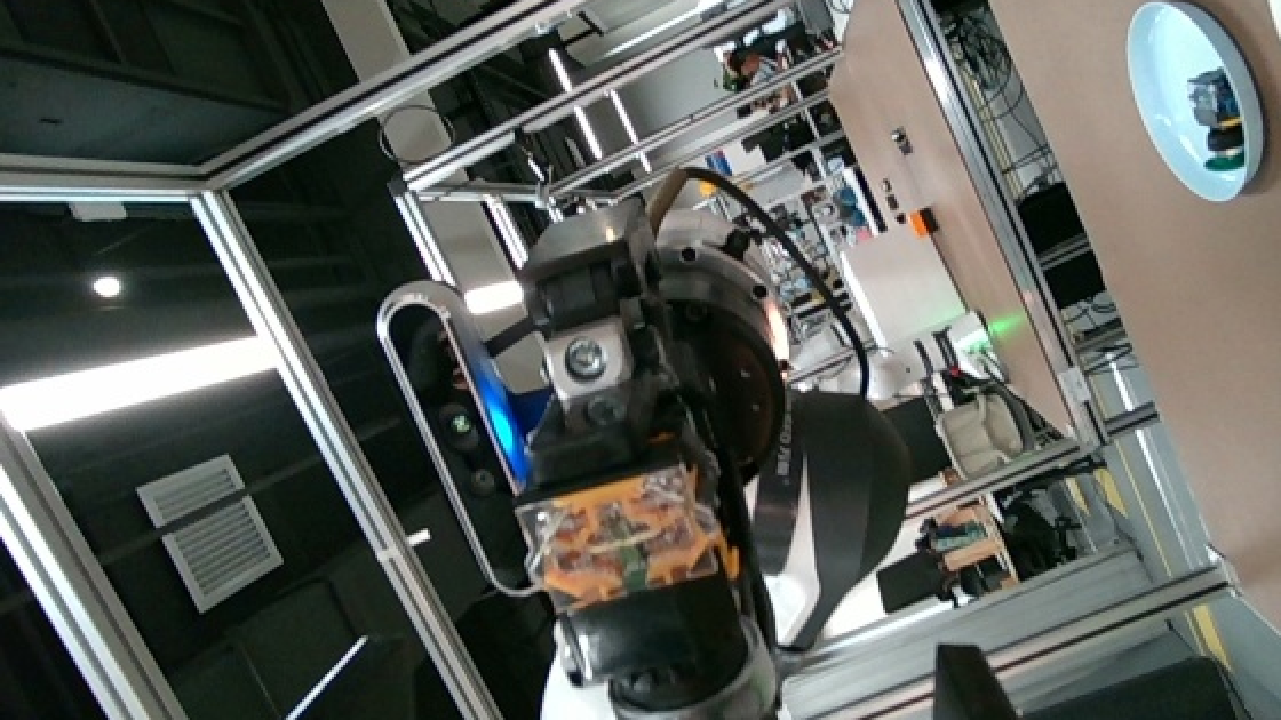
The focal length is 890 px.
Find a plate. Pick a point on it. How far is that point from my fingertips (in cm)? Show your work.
Where the fingertips would meet: pixel (679, 661), depth ≈ 16.4 cm
Plate: pixel (1181, 44), depth ≈ 73.8 cm
Forward = object depth - fingertip depth = 73.8 - 16.4 = 57.4 cm
Right of the fingertips ≈ 38.4 cm
Down from the fingertips ≈ -30.8 cm
Straight-line distance = √(forward² + right² + down²) = √(57.4² + 38.4² + (-30.8)²) = 75.6 cm
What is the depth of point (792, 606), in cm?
46.6
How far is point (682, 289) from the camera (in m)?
0.32
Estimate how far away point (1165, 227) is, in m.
0.99
